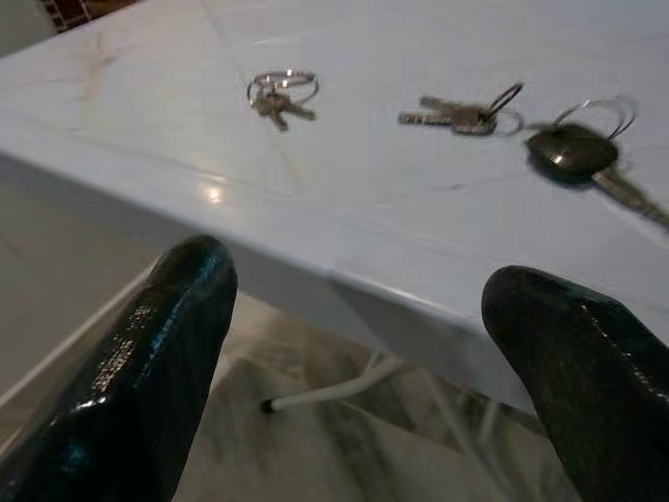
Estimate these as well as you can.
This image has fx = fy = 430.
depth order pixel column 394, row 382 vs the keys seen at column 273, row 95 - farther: pixel column 394, row 382
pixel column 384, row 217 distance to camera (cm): 18.2
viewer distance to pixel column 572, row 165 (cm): 18.3
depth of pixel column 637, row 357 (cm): 6.3
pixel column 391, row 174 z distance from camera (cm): 20.3
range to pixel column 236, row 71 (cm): 30.9
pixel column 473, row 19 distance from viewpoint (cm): 33.7
